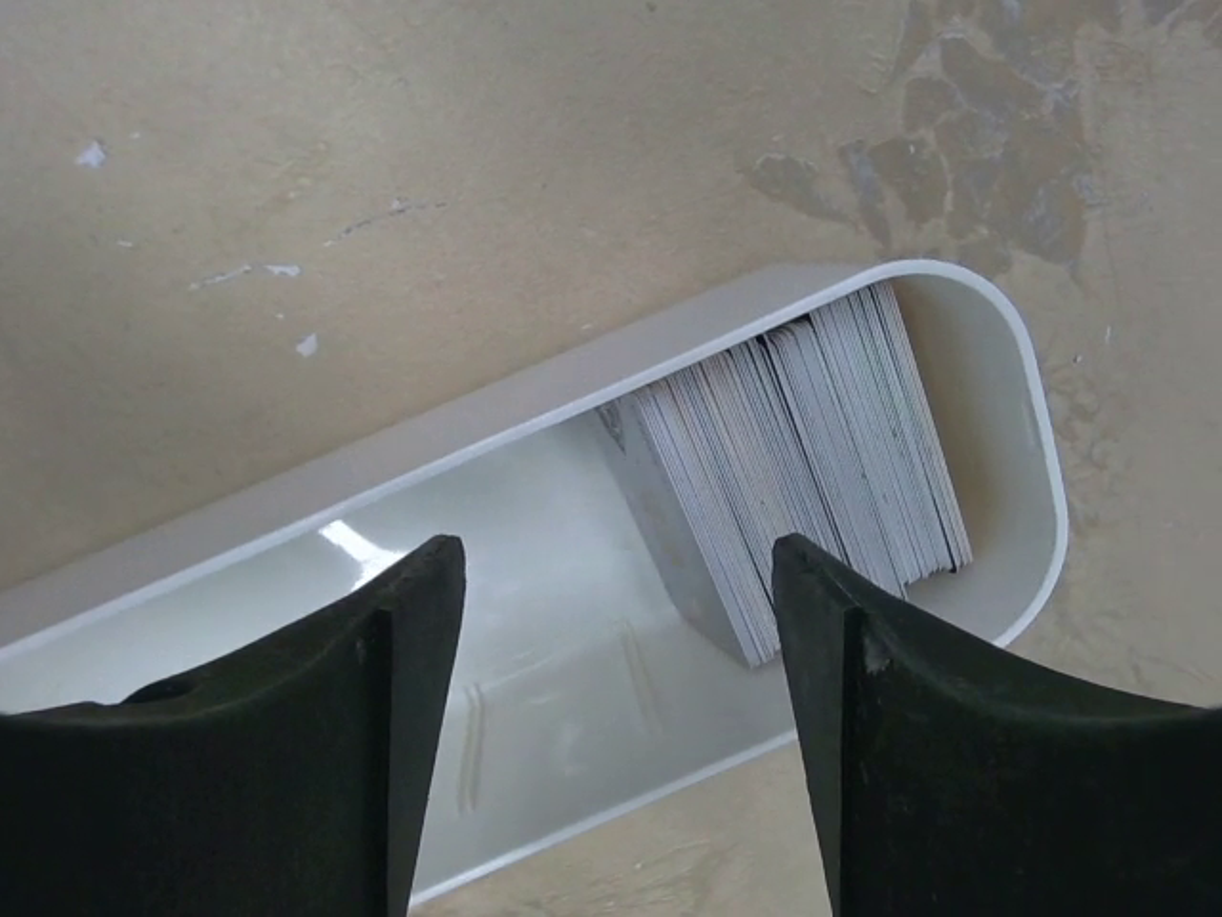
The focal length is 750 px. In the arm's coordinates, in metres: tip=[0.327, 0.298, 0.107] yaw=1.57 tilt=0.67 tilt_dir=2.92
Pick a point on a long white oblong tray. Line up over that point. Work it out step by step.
Long white oblong tray: pixel (592, 705)
Where the gripper would land: (572, 449)
Offset right in the image ≈ 0.005 m
Offset up in the image ≈ -0.093 m
Image right, in the arm's axes = (cos(yaw), sin(yaw)) = (cos(1.57), sin(1.57)) = (0.001, 1.000)
Image up, in the arm's axes = (-sin(yaw), cos(yaw)) = (-1.000, 0.001)
Move = offset right * image right + offset up * image up = 0.005 * (0.001, 1.000) + (-0.093) * (-1.000, 0.001) = (0.093, 0.005) m
Target = tip + move = (0.327, 0.298) + (0.093, 0.005) = (0.420, 0.303) m
Length of the move = sqrt(0.093^2 + 0.005^2) = 0.093 m
Lined up before the move (within 0.02 m)? 0.093 >= 0.02, so no
